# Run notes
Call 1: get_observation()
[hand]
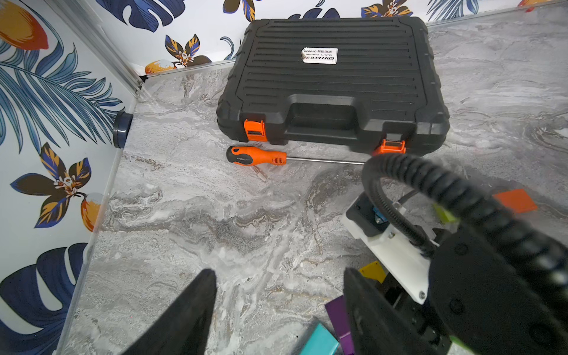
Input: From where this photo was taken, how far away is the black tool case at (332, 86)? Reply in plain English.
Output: Roughly 33.5 cm from the viewpoint.
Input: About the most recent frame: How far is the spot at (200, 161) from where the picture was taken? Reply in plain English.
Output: It's roughly 39.4 cm from the lens.
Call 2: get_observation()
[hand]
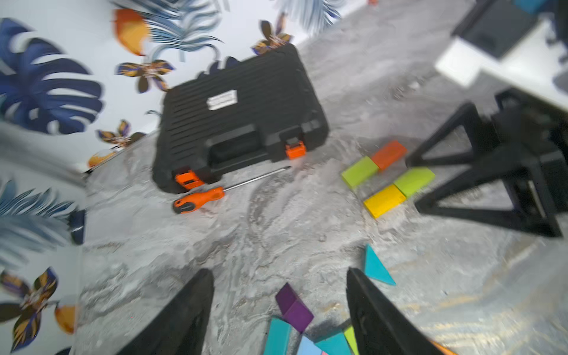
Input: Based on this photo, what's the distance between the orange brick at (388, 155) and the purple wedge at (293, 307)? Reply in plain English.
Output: Roughly 29.1 cm.
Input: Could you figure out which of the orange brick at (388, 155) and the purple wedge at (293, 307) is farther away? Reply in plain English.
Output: The orange brick, by depth.
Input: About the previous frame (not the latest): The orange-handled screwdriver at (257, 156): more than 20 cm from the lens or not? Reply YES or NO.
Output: YES
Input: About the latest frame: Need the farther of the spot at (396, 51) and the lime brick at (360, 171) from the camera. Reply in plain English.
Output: The more distant is the spot at (396, 51).
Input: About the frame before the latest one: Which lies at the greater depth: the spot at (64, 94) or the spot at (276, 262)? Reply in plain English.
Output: That's the spot at (64, 94).
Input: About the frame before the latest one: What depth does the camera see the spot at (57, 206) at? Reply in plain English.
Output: Maybe 34.7 cm.
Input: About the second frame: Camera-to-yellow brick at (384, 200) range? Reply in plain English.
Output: Around 33.4 cm.
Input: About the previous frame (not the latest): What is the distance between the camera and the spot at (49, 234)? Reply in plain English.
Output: 33.0 cm, roughly.
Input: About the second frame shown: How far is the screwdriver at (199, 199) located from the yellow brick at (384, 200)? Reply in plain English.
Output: My estimate is 35.0 cm.
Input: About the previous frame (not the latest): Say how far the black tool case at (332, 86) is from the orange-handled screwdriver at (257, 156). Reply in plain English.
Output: They're about 17.0 cm apart.
